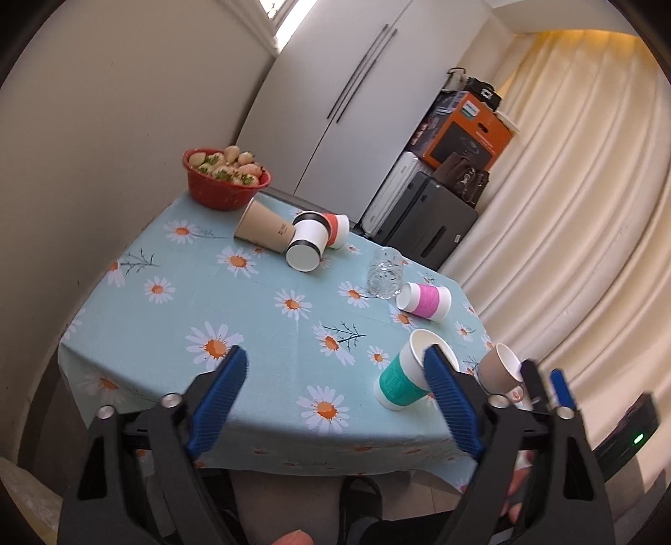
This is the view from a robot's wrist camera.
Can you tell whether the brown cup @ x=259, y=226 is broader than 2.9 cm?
Yep
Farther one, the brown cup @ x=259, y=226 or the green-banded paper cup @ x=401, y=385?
Seen from the camera, of the brown cup @ x=259, y=226 and the green-banded paper cup @ x=401, y=385 the further one is the brown cup.
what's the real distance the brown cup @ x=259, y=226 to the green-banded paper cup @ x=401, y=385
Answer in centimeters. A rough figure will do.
The green-banded paper cup @ x=401, y=385 lies at a distance from the brown cup @ x=259, y=226 of about 30 cm.
